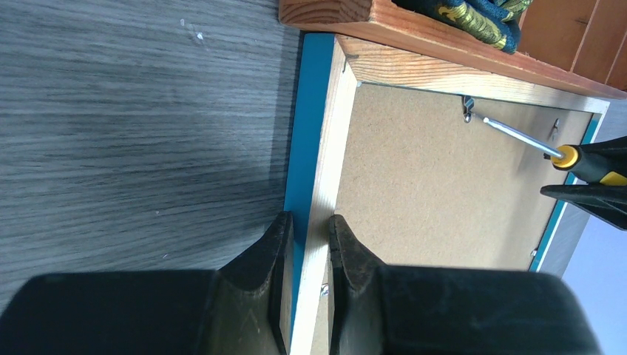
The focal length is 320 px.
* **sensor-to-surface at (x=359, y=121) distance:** 0.15 m
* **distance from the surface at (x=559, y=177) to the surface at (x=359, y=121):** 0.36 m
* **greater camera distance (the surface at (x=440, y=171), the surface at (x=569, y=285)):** The surface at (x=569, y=285)
